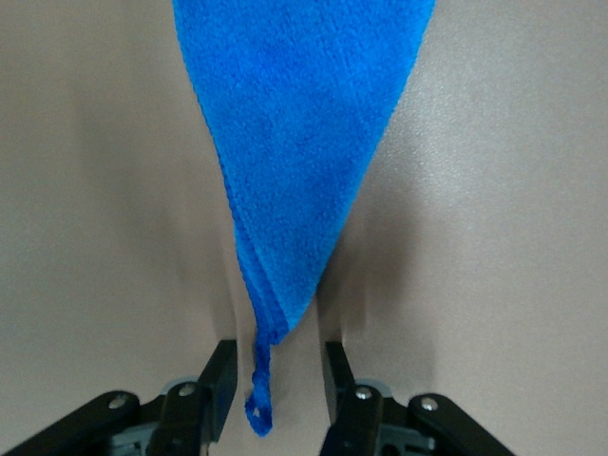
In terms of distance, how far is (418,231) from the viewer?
14.2 cm

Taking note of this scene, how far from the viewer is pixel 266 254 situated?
0.139 m

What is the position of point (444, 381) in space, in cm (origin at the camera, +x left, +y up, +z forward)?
(-5.6, -6.2, 14.9)

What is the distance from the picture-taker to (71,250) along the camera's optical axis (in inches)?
6.41

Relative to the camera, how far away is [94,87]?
15.1 centimetres

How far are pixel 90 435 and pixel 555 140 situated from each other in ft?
0.568

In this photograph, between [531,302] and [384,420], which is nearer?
[384,420]

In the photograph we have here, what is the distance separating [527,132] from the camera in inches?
5.18

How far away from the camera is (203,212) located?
0.152m

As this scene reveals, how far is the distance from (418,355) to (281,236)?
74 mm

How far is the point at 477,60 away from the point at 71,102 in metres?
0.162

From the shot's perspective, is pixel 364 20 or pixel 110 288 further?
pixel 110 288

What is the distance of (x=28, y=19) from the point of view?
0.150m

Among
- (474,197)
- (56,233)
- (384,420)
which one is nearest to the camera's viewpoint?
(384,420)

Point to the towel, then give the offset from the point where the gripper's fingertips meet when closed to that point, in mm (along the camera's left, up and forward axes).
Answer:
(298, 142), offset (-8, 91, -32)

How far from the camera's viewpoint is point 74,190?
15.9 cm

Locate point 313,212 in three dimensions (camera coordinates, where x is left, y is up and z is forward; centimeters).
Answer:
(-0.3, 0.6, 13.6)

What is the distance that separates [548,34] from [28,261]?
0.230 m
